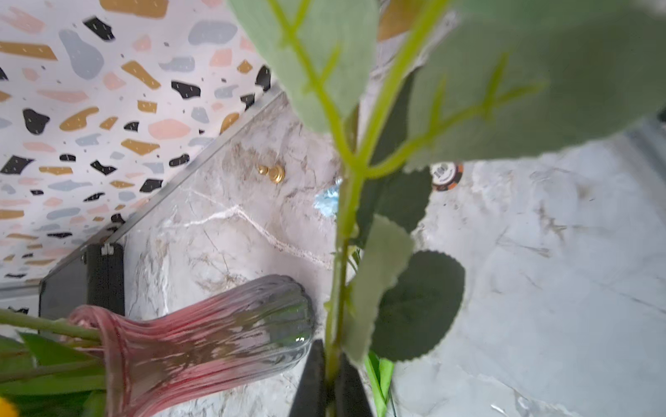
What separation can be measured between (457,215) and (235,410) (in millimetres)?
389

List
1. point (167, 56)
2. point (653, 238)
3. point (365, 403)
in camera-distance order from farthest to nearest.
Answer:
1. point (167, 56)
2. point (653, 238)
3. point (365, 403)

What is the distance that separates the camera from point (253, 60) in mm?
404

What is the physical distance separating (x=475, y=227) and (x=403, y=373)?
0.15m

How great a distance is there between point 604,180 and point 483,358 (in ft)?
0.56

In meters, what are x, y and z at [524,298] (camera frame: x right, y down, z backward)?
(0.164, 0.071, -0.245)

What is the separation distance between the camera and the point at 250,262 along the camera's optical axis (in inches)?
16.42

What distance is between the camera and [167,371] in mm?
209

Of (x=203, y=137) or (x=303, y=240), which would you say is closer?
(x=303, y=240)

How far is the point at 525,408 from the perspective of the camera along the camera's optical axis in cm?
24.0

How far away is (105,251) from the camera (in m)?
0.59

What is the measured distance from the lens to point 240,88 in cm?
44.0

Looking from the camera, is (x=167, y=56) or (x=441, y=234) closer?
(x=441, y=234)

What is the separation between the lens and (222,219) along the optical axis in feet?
1.51

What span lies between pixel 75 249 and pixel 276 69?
35.80 inches

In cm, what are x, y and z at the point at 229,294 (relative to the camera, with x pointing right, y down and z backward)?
(-10.6, 8.2, -29.1)

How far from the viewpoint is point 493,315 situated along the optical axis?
25.6 cm
